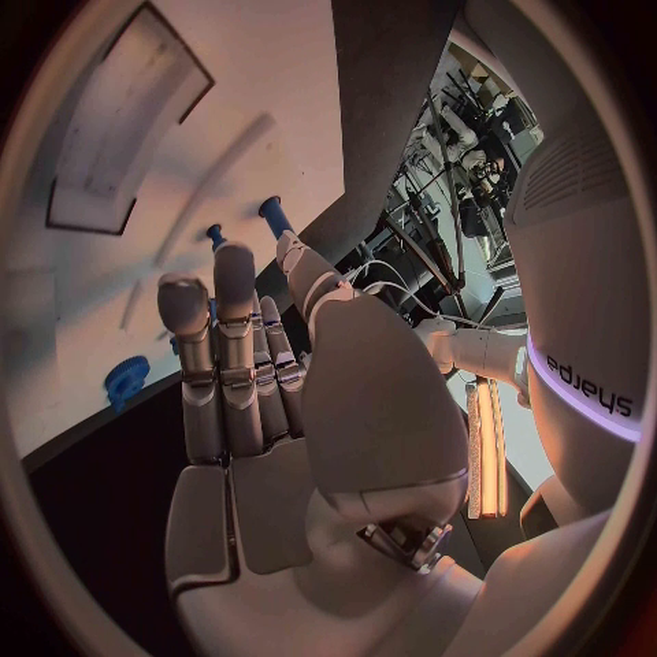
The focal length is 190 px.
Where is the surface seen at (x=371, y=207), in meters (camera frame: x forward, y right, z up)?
(0.377, 0.110, 0.221)

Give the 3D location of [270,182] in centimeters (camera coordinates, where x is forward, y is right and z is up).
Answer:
(12.4, -4.2, 9.2)

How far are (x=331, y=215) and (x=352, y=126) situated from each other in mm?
147

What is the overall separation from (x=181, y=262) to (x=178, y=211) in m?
0.041

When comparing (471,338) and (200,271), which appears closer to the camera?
(200,271)

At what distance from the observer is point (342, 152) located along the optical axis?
157mm

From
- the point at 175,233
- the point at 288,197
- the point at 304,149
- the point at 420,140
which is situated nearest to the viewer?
the point at 175,233

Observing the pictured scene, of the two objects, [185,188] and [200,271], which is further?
[200,271]

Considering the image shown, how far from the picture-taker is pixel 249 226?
0.487 feet

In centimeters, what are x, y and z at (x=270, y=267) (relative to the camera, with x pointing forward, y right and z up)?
(27.1, -8.2, 7.5)

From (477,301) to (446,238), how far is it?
1.095 meters

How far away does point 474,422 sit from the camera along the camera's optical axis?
1.535ft

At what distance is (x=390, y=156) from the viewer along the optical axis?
8.65 inches

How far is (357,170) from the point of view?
0.206 metres

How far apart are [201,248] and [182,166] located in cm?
6.4

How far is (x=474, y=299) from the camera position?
8.495 ft

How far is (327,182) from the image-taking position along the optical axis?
184 mm

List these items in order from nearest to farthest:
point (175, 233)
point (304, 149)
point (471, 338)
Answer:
point (175, 233)
point (304, 149)
point (471, 338)

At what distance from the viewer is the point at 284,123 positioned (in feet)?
0.289

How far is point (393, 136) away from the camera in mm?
175

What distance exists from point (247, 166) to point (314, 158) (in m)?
0.067

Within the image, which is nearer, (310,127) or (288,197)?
(310,127)

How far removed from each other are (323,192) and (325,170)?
0.113 feet
